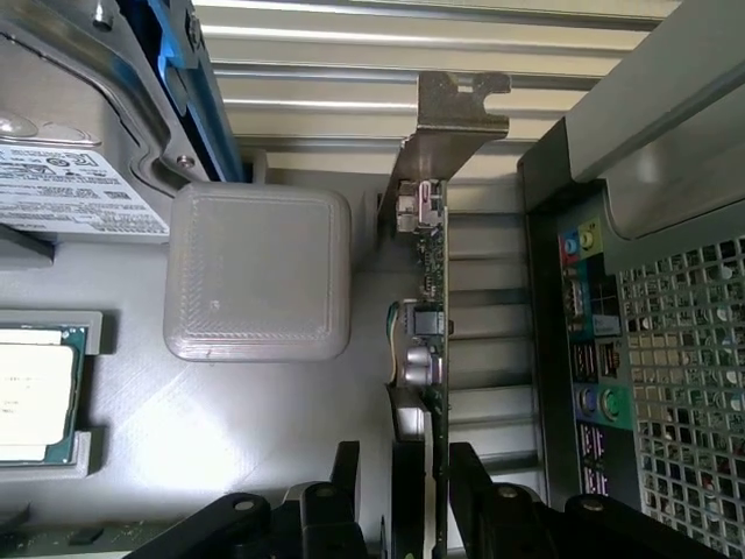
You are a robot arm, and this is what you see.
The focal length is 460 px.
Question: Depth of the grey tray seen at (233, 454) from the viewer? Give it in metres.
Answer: 0.195

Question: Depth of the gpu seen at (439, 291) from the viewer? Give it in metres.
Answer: 0.134

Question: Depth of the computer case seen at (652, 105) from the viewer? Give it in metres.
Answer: 0.141

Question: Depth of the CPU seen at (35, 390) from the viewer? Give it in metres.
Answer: 0.175

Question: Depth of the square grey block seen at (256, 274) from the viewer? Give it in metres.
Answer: 0.070

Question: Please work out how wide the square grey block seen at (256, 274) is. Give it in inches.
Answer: 1.1

